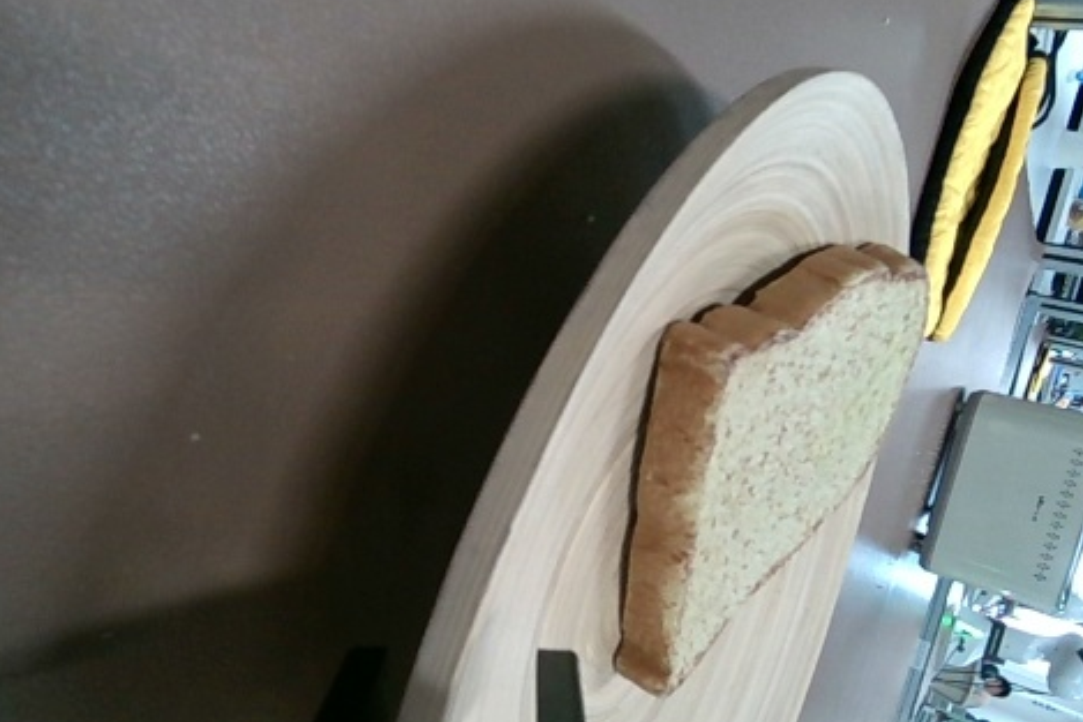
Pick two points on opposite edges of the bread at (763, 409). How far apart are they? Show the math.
True size ≈ 14.0 cm
Edge pixels: (651, 691), (828, 247)
Size in pixels = √((828 − 651)² + (691 − 247)²) = 478 px
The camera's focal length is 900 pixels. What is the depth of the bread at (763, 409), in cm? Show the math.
Distance from the camera = focal length × true size / size in pixels = 900 × 14.0 / 478 = 26.4 cm
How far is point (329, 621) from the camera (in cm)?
17.2
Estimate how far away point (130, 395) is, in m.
0.123
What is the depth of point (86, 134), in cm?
10.8
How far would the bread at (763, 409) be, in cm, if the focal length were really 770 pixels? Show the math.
Distance from the camera = focal length × true size / size in pixels = 770 × 14.0 / 478 = 22.6 cm
